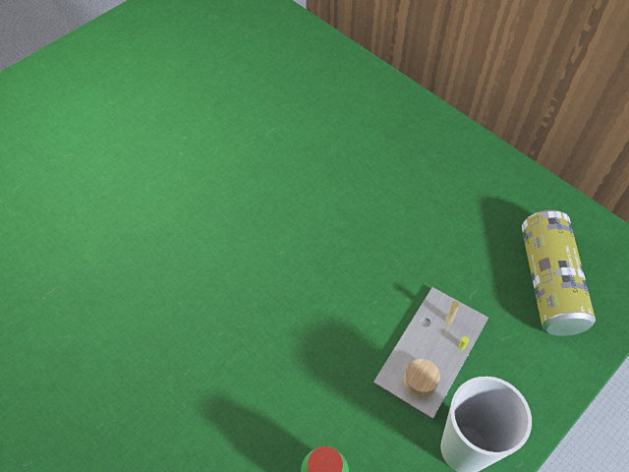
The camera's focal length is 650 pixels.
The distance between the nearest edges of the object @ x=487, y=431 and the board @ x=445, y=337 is 1.6 cm.
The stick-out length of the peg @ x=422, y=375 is 1.8 cm.
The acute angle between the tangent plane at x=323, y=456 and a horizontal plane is 0 deg.
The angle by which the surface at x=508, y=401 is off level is 85 deg.
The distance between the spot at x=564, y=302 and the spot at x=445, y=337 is 12.7 cm.
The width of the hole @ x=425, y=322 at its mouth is 1.1 cm.
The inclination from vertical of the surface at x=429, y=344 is 90 deg.
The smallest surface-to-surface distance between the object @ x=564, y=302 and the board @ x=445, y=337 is 5.3 cm.
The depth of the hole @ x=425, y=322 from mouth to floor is 0.4 cm.
